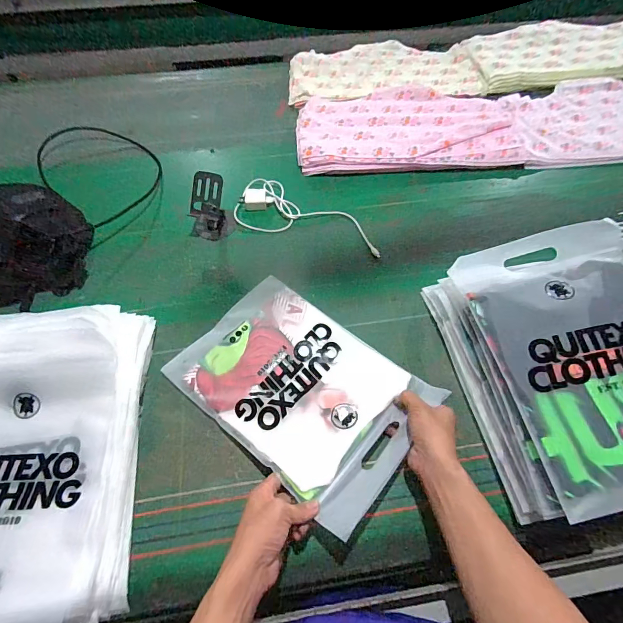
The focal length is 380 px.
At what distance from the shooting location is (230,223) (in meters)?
0.754

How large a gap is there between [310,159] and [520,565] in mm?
750

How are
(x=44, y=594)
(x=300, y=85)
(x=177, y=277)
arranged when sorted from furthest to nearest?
(x=300, y=85) > (x=177, y=277) > (x=44, y=594)

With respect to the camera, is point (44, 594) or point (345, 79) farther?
point (345, 79)

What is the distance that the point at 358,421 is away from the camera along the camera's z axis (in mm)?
520

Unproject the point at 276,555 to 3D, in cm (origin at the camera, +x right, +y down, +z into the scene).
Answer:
(-3.7, 25.9, 40.2)

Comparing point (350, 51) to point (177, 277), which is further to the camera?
point (350, 51)

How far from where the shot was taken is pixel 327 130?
83.3 cm

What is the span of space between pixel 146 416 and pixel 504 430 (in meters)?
0.497

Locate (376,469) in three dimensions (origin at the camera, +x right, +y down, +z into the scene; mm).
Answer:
(82, 200, 479)

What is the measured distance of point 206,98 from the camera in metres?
1.000

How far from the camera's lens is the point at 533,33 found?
42.43 inches

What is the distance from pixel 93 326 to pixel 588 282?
0.700 m

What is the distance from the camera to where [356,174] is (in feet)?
2.751

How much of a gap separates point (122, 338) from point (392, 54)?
41.03 inches

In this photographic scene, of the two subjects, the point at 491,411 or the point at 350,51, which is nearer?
the point at 491,411

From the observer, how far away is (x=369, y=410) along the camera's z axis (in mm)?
529

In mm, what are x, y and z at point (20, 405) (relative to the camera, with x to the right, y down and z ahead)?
(-405, 131, 526)

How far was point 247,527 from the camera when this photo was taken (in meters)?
0.406

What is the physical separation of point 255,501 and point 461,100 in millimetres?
951

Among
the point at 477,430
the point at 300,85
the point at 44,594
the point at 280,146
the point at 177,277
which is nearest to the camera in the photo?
the point at 44,594

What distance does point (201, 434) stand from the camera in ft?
1.780

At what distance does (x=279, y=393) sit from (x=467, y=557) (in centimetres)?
29.8
